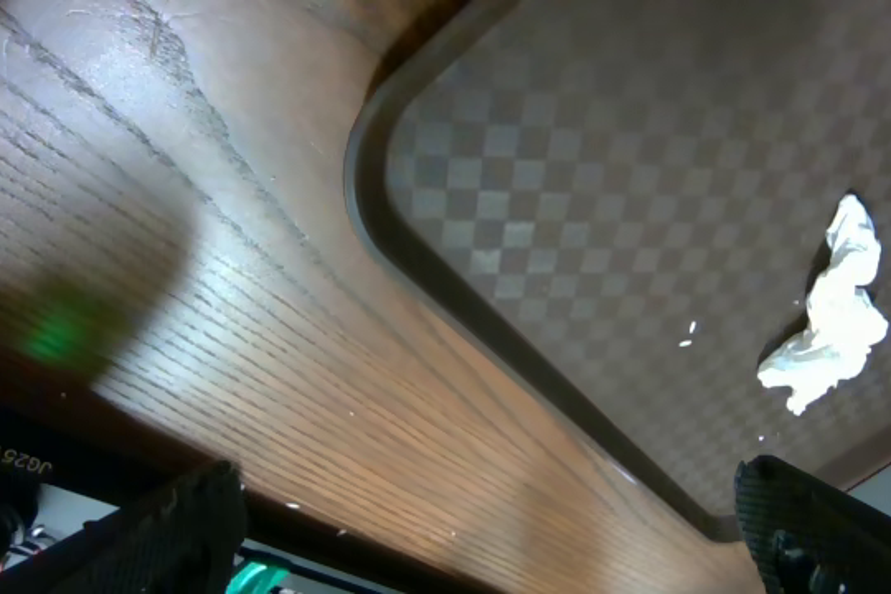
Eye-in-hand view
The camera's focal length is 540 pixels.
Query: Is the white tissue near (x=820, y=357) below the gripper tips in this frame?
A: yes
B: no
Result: B: no
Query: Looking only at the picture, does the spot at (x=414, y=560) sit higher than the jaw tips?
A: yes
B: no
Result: B: no
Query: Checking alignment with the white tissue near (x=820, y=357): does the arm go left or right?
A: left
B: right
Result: B: right
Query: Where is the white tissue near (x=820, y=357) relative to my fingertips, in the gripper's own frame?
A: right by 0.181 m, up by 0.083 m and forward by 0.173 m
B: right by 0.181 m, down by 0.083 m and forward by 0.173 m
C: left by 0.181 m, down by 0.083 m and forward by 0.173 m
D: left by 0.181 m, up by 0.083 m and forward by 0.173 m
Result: B: right by 0.181 m, down by 0.083 m and forward by 0.173 m
